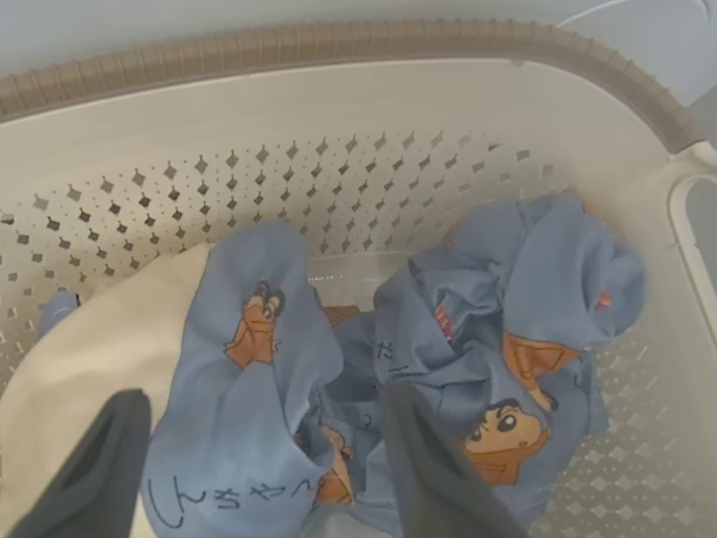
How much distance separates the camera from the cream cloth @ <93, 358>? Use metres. I'd say 0.210 m.
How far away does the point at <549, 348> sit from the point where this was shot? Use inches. Approximately 8.3 in.
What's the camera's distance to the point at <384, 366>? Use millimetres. It's about 263 mm away.
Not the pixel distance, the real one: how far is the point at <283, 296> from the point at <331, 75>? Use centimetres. About 8.2 cm.
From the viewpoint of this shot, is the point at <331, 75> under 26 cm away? Yes
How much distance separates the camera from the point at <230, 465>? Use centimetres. 17.3 cm or so.
